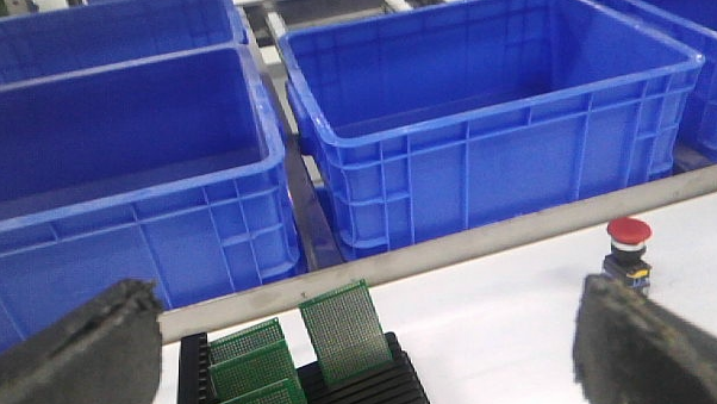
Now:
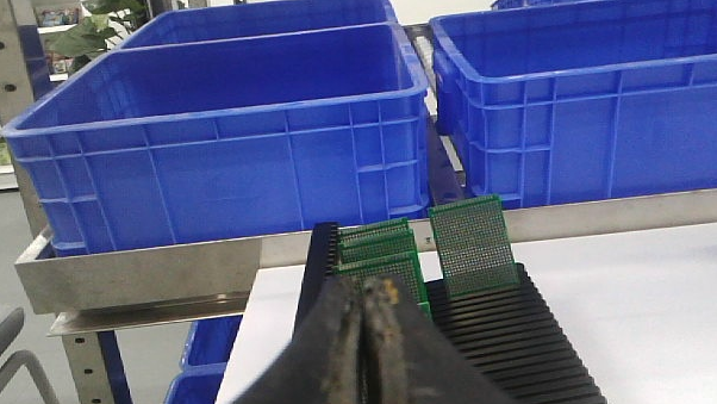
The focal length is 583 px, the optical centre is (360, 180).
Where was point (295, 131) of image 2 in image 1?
[147, 219]
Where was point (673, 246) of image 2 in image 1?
[525, 270]
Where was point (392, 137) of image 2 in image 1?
[253, 207]
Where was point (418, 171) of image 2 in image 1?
[285, 230]
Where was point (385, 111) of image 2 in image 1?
[242, 187]
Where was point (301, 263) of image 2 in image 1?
[175, 339]
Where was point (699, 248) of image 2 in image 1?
[547, 271]
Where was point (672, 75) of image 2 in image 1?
[512, 117]
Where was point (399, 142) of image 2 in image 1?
[262, 210]
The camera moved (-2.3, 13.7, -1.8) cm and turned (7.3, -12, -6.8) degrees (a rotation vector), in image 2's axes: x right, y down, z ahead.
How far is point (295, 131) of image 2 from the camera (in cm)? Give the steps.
Match in image 1: (147, 219)
Lens distortion: small
With the camera's turn undone = (147, 219) rotated by (-7.3, 12, 6.8) degrees = (268, 273)
Disparity in y = 273 - 131 = 142 px
Pixels from centre = 273 - 180 = 93 px
Depth = (focal length * move down - pixels from centre * move ahead) / disparity = (583 * 13.7 - 93 * (-1.8)) / 142 = (7987.1 - (-167.4)) / 142 = 8154.5 / 142 = 57.4 cm
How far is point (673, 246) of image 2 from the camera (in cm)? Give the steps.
Match in image 1: (525, 270)
Lens distortion: small
With the camera's turn undone = (525, 270) rotated by (-7.3, 12, 6.8) degrees = (657, 389)
Disparity in y = 389 - 246 = 143 px
Pixels from centre = 389 - 180 = 209 px
Depth = (focal length * move down - pixels from centre * move ahead) / disparity = (583 * 13.7 - 209 * (-1.8)) / 143 = (7987.1 - (-376.2)) / 143 = 8363.3 / 143 = 58.5 cm
